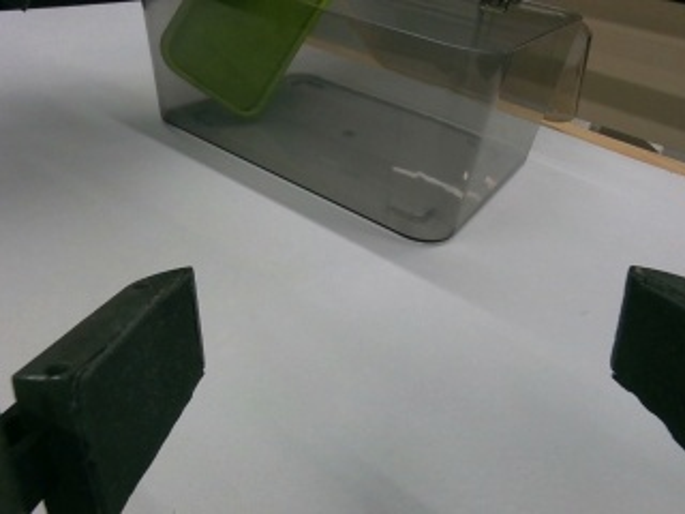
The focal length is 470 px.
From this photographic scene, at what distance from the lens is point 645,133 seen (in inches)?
49.05

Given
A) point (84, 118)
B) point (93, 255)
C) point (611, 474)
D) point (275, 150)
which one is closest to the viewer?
point (611, 474)

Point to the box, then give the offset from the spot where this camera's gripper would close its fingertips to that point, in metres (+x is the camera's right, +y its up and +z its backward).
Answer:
[397,161], offset (0.012, 0.052, -0.112)

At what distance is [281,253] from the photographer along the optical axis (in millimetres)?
227

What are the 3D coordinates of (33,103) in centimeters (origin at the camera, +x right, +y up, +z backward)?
(-21.1, 10.5, -32.7)

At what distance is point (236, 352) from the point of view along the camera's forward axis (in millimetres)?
179

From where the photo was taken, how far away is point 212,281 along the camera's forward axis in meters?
0.208

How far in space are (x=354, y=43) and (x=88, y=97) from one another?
23.5cm

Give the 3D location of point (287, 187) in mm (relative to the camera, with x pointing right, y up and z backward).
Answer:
(-32, 41, -276)

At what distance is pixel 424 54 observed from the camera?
191 millimetres

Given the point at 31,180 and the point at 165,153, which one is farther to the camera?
the point at 165,153

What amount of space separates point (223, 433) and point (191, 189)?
0.153 meters

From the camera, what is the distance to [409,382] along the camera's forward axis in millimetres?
175

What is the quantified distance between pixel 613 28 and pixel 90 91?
50.98 inches

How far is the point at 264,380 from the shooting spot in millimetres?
170

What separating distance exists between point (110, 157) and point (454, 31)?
0.255m

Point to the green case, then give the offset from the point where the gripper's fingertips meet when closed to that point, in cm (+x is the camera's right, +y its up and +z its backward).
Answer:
[234,43], offset (-7.2, 12.0, -13.8)

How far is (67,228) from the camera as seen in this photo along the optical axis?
0.227 metres

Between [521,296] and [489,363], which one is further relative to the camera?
[521,296]
